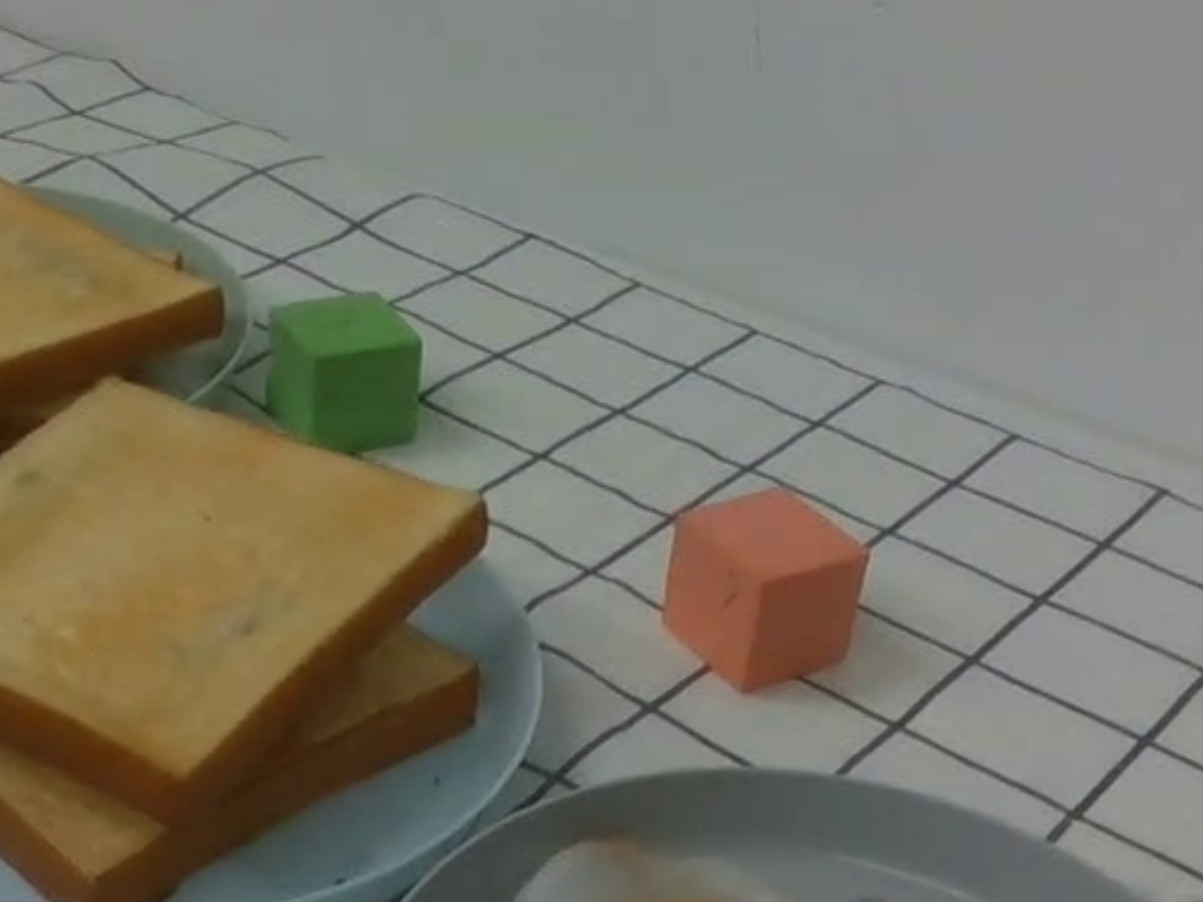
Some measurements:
i want the pink cube near (768,564) where the light-blue plate near (349,853) is. how far left/right, up/down and forward/back in camera terms?
A: 0.101m to the left, 0.064m up, 0.051m back
B: 0.101m to the right, 0.064m up, 0.051m back
C: 0.101m to the right, 0.064m down, 0.051m back
D: 0.101m to the left, 0.064m down, 0.051m back
D
Is a finger opening of 0.03m wide enough for the pink cube near (768,564)?
A: No
B: Yes
A
